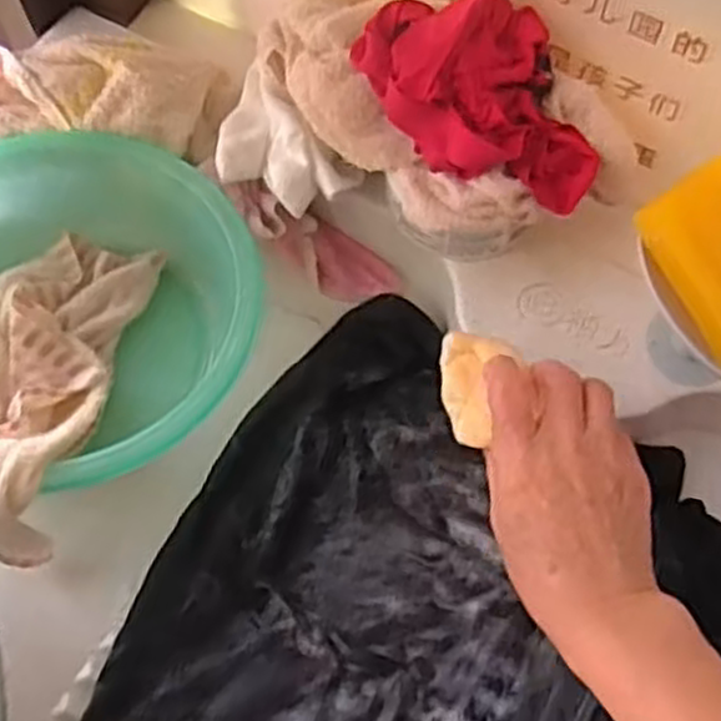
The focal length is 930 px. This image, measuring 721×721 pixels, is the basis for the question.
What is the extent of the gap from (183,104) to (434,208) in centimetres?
18.2

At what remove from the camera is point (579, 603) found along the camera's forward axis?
38.9 centimetres

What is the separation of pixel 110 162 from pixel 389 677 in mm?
349

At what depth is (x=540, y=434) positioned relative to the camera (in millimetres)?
417

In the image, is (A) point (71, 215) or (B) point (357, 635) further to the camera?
(A) point (71, 215)

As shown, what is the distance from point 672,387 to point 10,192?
0.416 m

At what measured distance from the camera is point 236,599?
0.508 m

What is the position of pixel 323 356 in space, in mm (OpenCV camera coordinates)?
(-22, -3, 584)

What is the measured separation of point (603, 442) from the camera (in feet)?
1.381

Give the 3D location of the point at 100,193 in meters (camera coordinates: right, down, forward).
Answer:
(-0.165, -0.106, 0.602)

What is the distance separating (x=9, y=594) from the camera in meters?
0.523

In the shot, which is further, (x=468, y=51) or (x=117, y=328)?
(x=117, y=328)

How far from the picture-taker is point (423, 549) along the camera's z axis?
53.4cm

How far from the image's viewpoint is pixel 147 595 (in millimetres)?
513

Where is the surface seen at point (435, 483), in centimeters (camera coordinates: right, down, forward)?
(4.5, 7.2, 54.6)

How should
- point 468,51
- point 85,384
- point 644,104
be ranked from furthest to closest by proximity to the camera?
point 85,384 → point 644,104 → point 468,51

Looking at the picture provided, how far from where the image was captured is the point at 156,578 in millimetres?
517

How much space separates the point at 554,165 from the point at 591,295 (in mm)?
103

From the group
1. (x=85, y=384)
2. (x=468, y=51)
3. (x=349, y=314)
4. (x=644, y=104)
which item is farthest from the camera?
(x=349, y=314)

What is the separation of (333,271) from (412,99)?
17.2 centimetres

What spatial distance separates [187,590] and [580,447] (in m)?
0.230

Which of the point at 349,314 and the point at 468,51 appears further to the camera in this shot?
the point at 349,314

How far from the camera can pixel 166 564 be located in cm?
51.9
